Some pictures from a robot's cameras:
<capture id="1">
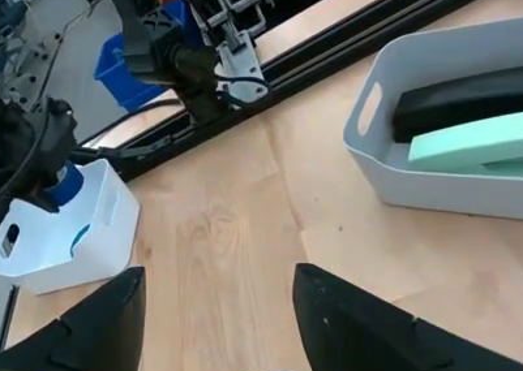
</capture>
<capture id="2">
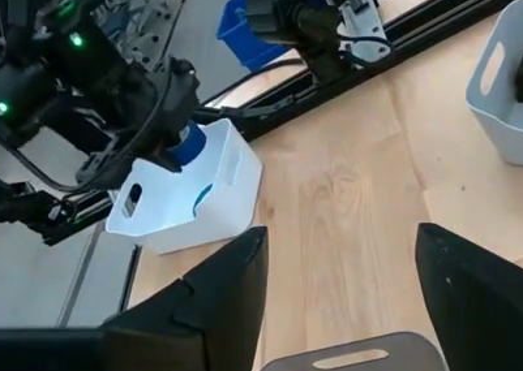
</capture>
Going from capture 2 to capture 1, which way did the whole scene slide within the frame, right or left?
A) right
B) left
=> B
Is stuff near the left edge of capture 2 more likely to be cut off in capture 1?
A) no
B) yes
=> B
